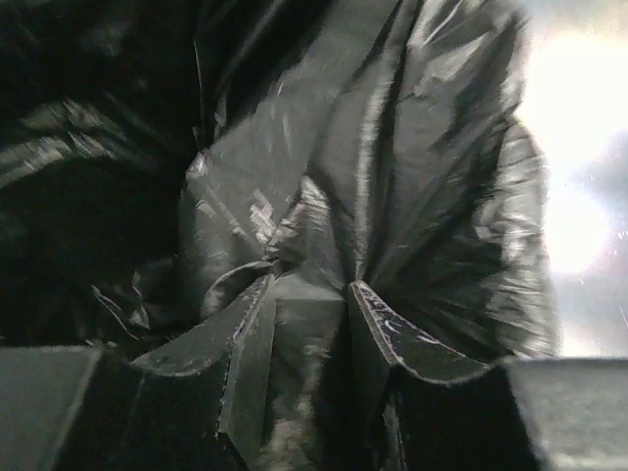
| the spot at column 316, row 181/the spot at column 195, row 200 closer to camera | spot at column 316, row 181 |
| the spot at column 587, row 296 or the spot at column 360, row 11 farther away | spot at column 587, row 296 |
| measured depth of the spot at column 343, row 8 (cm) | 17 |
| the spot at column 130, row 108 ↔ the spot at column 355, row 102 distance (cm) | 15 |
